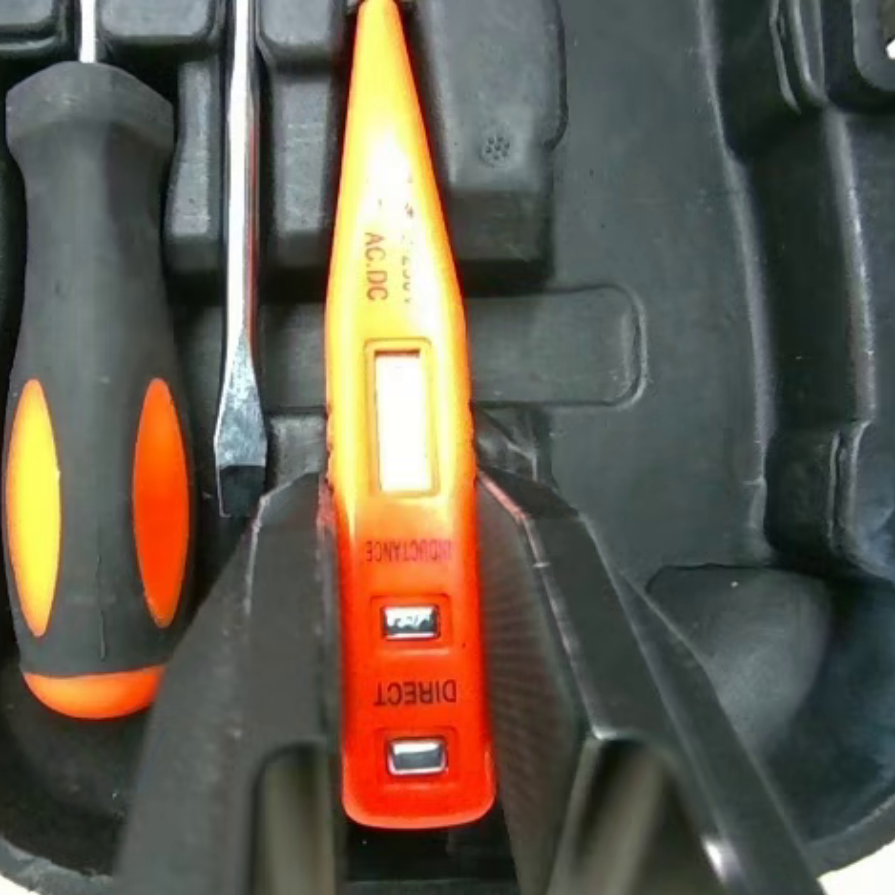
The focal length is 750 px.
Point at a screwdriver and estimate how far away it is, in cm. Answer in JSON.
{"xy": [90, 516], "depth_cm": 9.8}
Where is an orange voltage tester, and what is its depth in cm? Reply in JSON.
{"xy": [395, 287], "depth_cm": 9.7}
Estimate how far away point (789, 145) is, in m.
0.113
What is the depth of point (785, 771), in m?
0.106
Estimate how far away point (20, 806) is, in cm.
10.0
